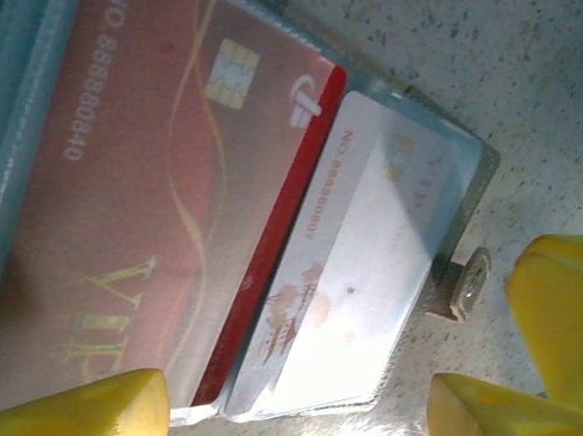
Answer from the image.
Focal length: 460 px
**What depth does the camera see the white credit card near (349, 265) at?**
124 mm.

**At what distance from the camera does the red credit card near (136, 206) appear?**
84 mm.

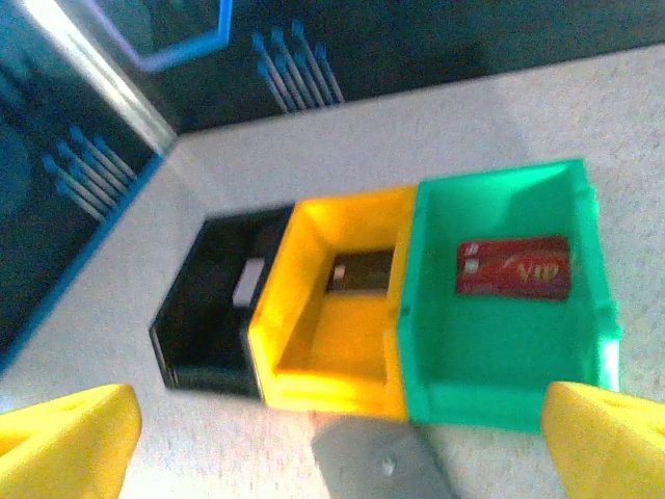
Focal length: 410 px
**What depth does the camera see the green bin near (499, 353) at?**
302 mm.

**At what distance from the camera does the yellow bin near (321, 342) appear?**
373 mm.

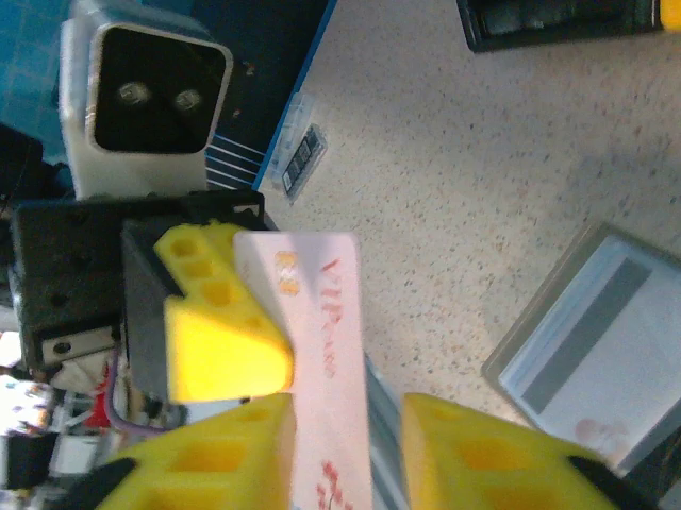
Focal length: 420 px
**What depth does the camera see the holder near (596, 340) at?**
189 mm.

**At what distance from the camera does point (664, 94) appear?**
199 mm.

